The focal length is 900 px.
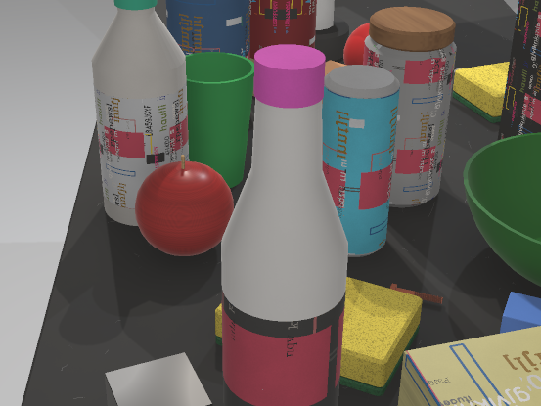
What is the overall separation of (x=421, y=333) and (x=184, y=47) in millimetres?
362

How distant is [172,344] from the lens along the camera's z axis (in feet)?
1.896

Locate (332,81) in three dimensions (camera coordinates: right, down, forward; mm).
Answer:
(42, -82, 613)

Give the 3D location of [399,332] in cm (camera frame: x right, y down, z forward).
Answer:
(7.8, 7.8, 54.8)

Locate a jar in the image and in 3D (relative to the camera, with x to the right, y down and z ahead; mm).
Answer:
[422, 94], at (114, -82, 677)

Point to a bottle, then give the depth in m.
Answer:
(137, 98), 0.648 m

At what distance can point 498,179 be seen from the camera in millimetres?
694

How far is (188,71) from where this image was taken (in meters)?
0.748

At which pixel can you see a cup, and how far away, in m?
(219, 111), 0.709 m

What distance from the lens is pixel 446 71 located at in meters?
0.678

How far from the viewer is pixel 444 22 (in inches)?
26.64

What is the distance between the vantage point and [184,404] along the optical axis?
466 millimetres

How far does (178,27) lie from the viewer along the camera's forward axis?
2.653ft

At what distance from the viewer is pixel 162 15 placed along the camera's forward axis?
3.749ft
